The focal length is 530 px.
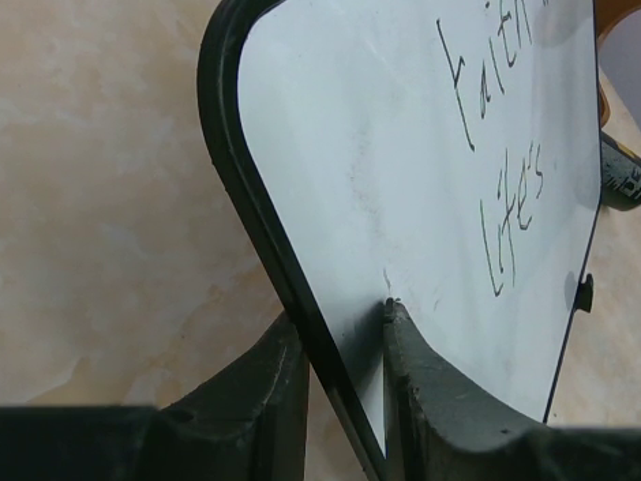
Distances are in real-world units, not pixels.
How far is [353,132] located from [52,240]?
174 millimetres

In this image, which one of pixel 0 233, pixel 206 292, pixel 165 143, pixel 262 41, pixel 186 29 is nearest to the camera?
pixel 262 41

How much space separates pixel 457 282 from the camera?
18.9 cm

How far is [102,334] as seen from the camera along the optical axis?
23.7 centimetres

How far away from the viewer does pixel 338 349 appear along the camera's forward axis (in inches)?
4.84

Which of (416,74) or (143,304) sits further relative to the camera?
(143,304)

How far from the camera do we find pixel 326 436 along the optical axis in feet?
0.883

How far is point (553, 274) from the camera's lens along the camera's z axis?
31.9cm

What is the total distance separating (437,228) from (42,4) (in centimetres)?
25.6

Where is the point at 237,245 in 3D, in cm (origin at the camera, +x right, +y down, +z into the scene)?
(-4.5, 0.3, 29.2)

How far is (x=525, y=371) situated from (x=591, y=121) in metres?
0.231

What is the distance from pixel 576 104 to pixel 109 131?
29.3 cm

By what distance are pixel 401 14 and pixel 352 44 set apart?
2.9 cm

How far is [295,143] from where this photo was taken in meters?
0.110

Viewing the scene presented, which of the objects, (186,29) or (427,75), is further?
(186,29)

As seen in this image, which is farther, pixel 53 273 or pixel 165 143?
pixel 165 143

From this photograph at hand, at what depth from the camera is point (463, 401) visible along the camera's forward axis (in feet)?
0.263

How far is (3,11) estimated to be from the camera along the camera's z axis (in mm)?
279

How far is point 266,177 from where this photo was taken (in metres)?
0.102

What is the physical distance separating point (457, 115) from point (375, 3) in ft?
0.202

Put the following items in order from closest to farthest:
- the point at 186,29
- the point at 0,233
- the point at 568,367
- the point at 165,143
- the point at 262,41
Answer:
the point at 262,41 < the point at 0,233 < the point at 165,143 < the point at 186,29 < the point at 568,367

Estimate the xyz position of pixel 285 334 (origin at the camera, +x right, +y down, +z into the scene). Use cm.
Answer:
(-0.7, 2.0, 11.1)

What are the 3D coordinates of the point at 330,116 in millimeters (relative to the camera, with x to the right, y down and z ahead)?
(2, -28, 120)
